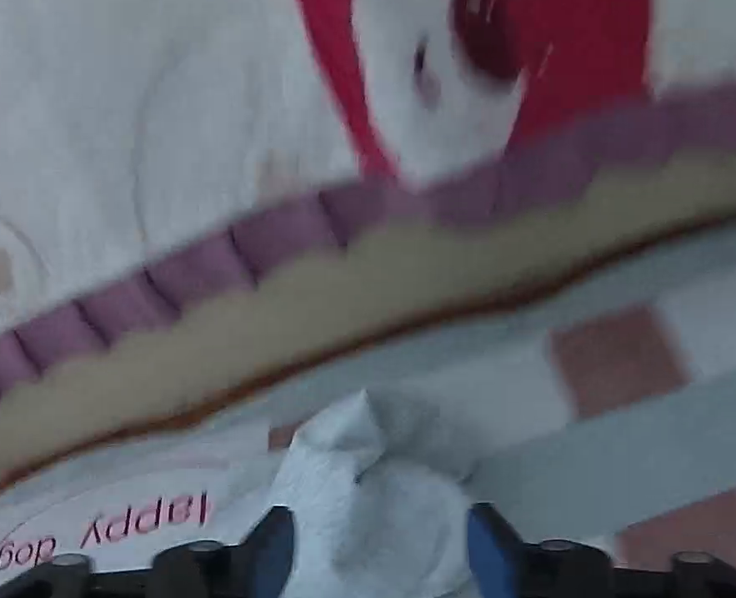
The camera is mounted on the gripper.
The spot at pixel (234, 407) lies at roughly 417 mm from the camera.
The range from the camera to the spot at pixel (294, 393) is 403 mm.
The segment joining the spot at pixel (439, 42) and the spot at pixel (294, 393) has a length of 244 mm.
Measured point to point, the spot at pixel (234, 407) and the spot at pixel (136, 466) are 85 mm apart.
